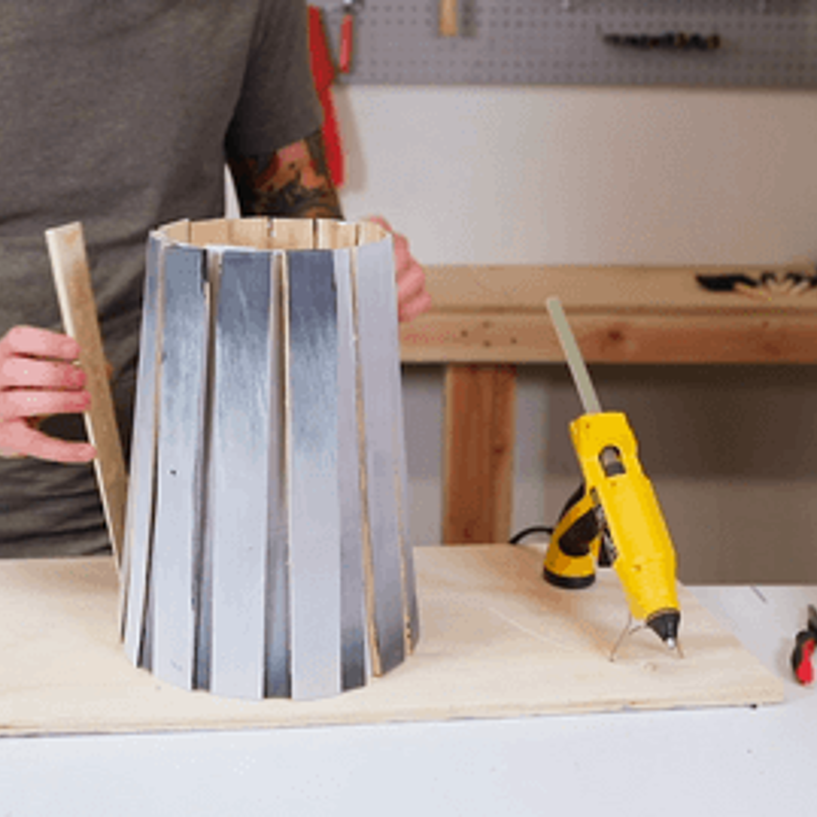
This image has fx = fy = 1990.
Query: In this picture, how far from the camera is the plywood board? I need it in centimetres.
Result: I'd say 135 cm.
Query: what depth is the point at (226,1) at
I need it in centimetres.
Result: That's 185 cm.
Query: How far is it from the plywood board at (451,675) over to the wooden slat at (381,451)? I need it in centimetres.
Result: Straight line: 16 cm.
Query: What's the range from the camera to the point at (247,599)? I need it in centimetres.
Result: Looks like 129 cm.
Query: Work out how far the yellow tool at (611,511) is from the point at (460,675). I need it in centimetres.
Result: Looks like 15 cm.
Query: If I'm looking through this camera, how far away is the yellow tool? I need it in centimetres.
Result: Roughly 136 cm.
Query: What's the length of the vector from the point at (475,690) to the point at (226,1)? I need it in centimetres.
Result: Best guess: 79 cm.
